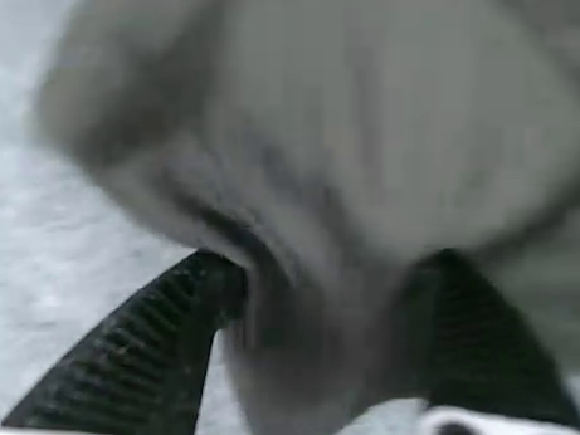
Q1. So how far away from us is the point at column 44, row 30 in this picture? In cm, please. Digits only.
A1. 9.3

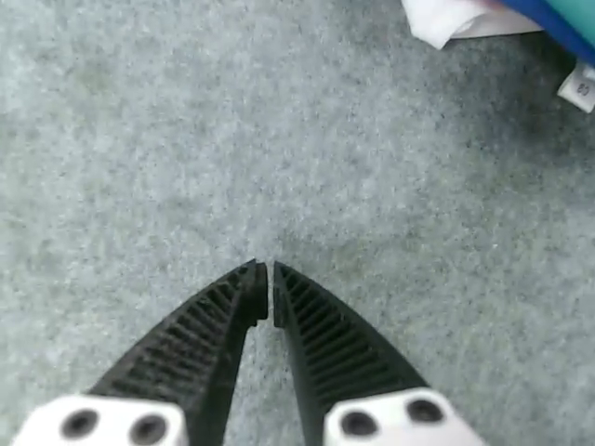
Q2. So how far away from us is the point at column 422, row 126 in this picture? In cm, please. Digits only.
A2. 14.5

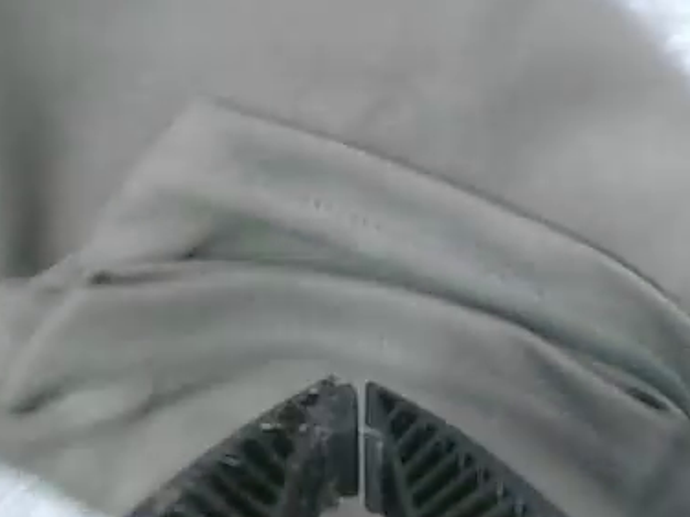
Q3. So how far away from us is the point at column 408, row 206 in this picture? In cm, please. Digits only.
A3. 15.1

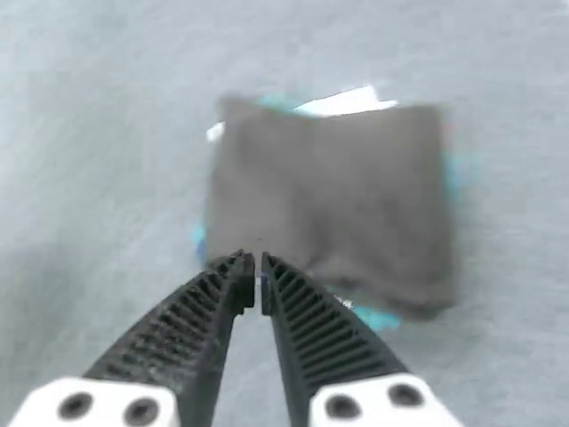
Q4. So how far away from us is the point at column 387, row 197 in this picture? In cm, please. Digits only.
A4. 35.6

